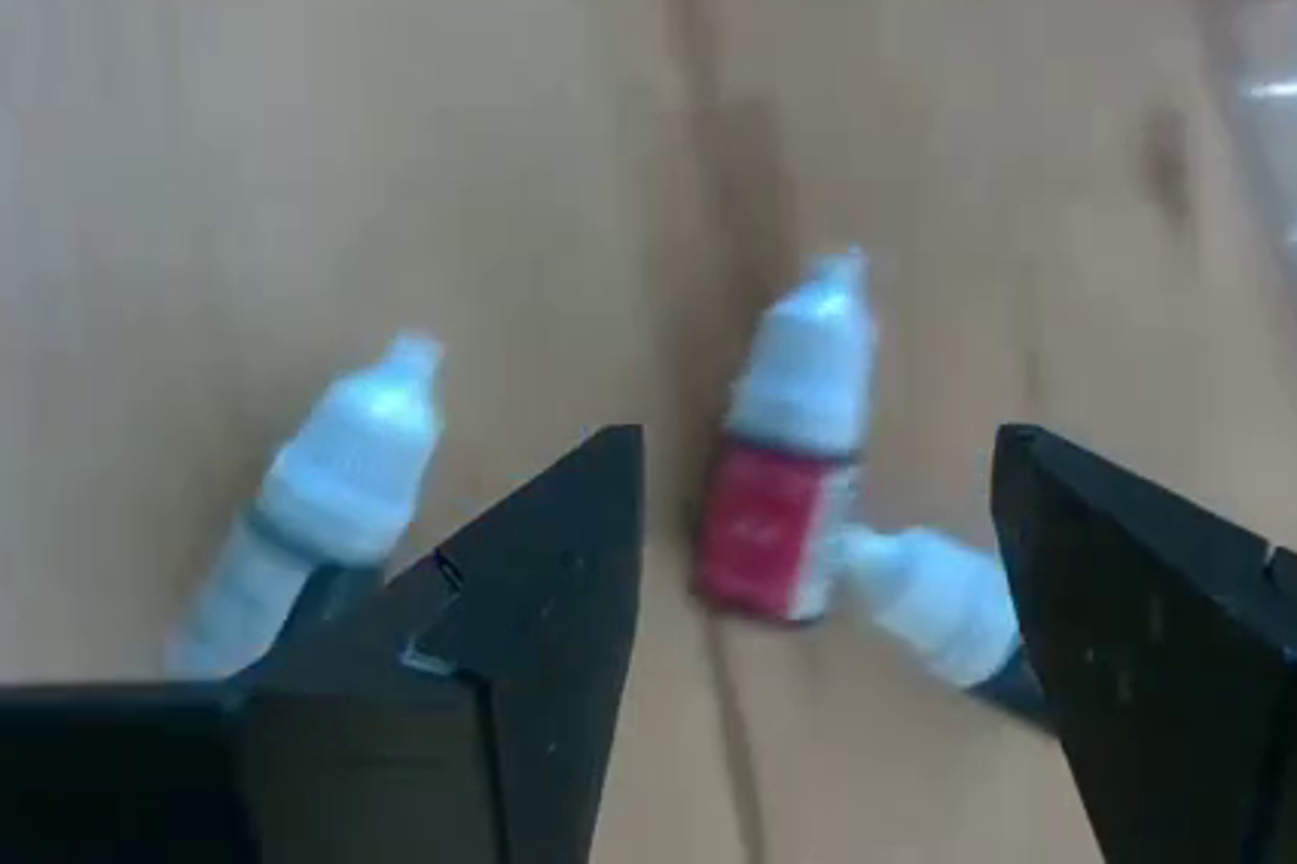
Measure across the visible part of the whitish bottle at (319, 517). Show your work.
Actual size ≈ 1.7 cm
Endpoints: (260, 482), (389, 558)
Size in the image = √((389 - 260)² + (558 - 482)²) = 150 px
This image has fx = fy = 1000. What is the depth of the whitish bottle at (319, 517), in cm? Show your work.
Depth = focal length · actual size / size in the image = 1000 · 1.7 / 150 = 11.3 cm
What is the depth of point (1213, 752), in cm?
6.8
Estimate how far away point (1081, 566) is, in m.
0.087
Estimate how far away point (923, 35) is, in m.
0.145
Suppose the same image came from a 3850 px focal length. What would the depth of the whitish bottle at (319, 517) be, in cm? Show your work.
Depth = focal length · actual size / size in the image = 3850 · 1.7 / 150 = 43.6 cm
